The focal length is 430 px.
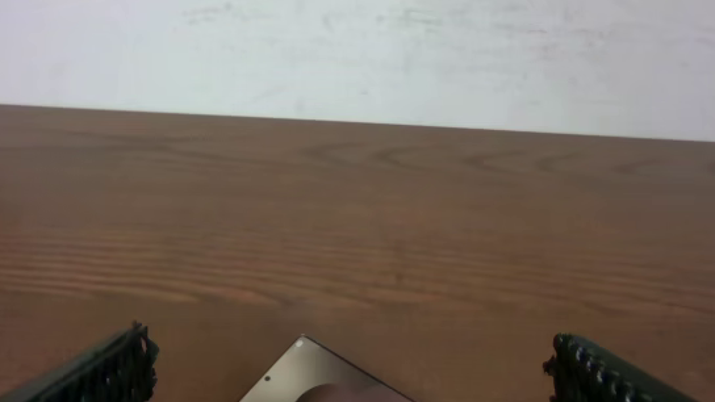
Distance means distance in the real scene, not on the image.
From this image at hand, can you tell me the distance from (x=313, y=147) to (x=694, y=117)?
1.861ft

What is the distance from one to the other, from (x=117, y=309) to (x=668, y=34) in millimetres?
706

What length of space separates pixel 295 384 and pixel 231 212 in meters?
0.205

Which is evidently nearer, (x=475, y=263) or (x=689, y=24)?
(x=475, y=263)

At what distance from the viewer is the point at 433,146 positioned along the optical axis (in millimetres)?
564

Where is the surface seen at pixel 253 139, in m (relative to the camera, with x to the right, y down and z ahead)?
(-0.134, -0.078, 0.550)

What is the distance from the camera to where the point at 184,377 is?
0.264 metres

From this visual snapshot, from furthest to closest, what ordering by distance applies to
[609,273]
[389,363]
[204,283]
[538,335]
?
[609,273]
[204,283]
[538,335]
[389,363]

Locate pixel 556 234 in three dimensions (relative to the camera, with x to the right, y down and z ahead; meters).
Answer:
(0.194, 0.033, 0.414)

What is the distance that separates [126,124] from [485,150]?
47.6 cm

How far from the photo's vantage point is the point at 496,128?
62.7cm

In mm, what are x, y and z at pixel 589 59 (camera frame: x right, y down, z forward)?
(315, -192, 576)

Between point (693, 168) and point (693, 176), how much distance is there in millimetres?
27

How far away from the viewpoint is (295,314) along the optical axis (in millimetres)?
311

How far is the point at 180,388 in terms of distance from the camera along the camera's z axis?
0.257 m

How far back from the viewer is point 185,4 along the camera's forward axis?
1.736 ft

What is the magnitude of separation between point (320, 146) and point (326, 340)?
0.986 ft

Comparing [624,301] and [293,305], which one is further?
[624,301]

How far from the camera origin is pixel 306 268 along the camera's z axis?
35.3cm

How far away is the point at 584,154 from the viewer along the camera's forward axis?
1.886 ft

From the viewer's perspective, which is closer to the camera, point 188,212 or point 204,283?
point 204,283

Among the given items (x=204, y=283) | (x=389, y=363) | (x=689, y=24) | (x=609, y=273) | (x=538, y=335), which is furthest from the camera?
(x=689, y=24)

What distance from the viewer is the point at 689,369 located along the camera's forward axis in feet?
0.948
